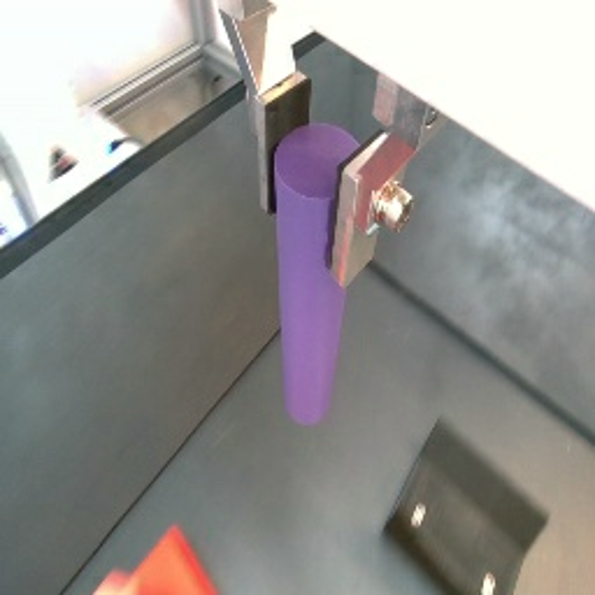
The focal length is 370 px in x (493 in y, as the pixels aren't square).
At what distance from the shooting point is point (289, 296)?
173 mm

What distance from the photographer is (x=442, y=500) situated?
385 mm

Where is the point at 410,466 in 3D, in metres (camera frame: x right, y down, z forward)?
(0.135, 0.140, 0.409)

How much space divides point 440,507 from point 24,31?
0.870 metres

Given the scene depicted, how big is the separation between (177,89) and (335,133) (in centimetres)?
84.6

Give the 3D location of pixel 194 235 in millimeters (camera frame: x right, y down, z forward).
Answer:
(-110, -55, 414)

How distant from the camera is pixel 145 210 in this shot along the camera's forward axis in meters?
0.384

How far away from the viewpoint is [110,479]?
36.6cm

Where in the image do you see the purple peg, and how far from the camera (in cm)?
(307, 291), 16.4 cm

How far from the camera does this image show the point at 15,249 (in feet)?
1.093

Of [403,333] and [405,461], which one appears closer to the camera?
[405,461]

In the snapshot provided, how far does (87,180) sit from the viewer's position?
487 mm

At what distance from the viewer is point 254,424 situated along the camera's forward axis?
429 millimetres

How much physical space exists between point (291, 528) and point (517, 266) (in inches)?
14.16

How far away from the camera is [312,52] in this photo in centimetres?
57.6

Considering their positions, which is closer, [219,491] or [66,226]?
[66,226]

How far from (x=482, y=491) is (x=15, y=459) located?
1.483 feet

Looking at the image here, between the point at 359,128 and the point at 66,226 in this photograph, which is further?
the point at 359,128
